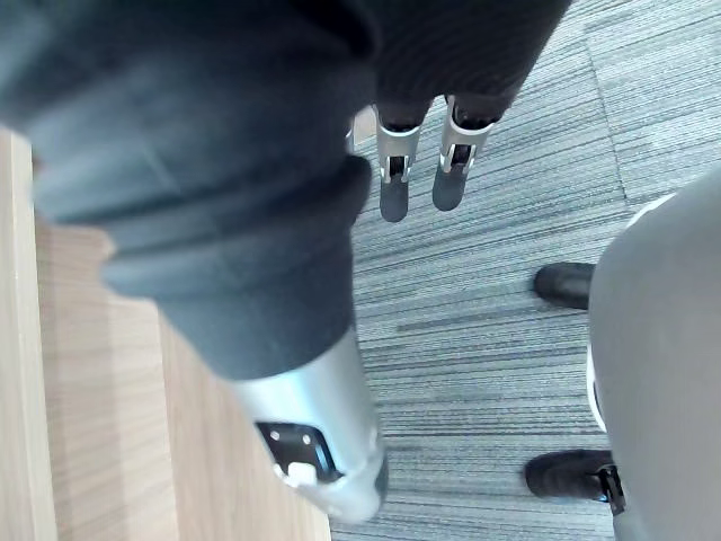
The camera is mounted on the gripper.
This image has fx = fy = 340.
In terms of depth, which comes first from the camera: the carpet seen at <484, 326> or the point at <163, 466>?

the carpet seen at <484, 326>

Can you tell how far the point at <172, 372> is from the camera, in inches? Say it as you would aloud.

thirty-one inches

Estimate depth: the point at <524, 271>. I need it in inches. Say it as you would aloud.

twenty-one inches

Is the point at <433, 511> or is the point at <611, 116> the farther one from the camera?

the point at <433, 511>

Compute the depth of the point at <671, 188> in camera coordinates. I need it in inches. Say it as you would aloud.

eighteen inches

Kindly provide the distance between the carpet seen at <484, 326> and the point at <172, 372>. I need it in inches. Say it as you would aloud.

twenty-six inches

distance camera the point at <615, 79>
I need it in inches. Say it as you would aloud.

nineteen inches

